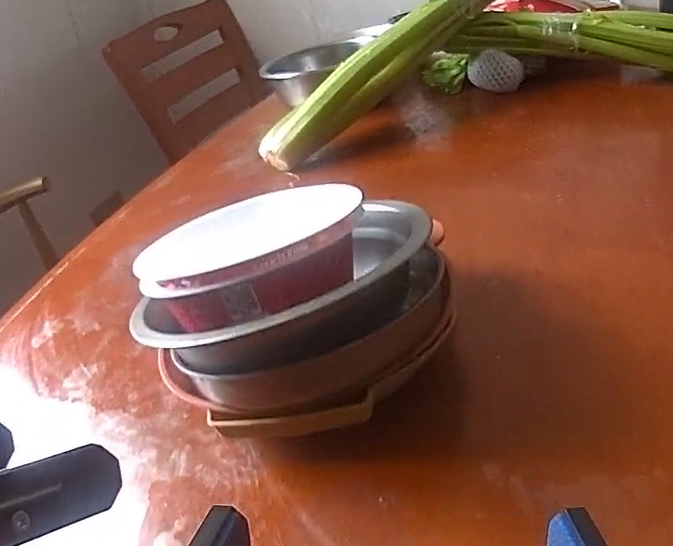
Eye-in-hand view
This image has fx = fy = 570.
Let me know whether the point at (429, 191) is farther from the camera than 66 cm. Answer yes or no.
No.
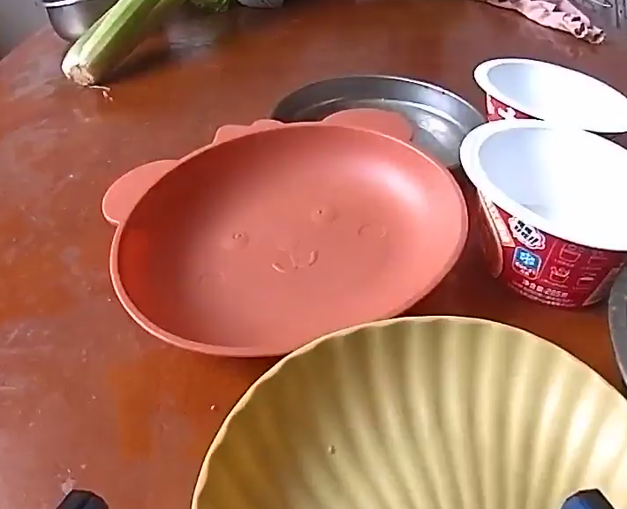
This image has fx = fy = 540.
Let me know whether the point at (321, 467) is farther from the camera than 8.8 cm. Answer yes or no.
Yes.
